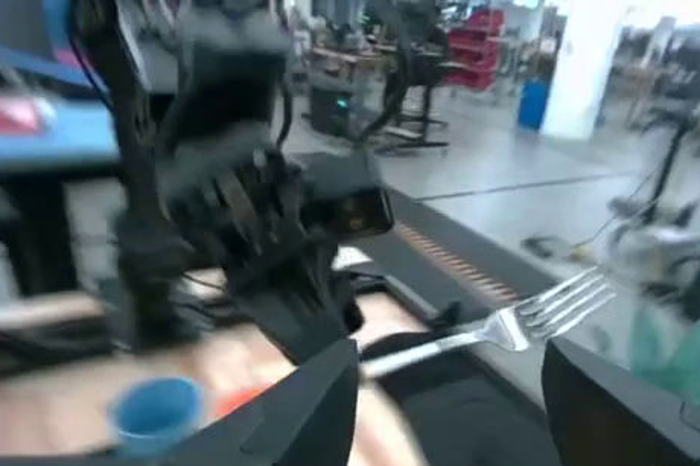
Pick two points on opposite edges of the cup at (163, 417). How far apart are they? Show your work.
Real span ≈ 8.0 cm
Opposite edges: (111, 417), (201, 417)
Apparent span = 201 - 111 = 90 px
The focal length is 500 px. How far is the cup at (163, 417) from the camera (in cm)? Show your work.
Depth = focal length · real span / apparent span = 500 · 8.0 / 90 = 44.4 cm
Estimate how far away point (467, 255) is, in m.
3.35
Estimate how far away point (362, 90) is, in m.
5.45
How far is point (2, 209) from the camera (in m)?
0.99
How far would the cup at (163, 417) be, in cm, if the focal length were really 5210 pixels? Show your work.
Depth = focal length · real span / apparent span = 5210 · 8.0 / 90 = 463.1 cm
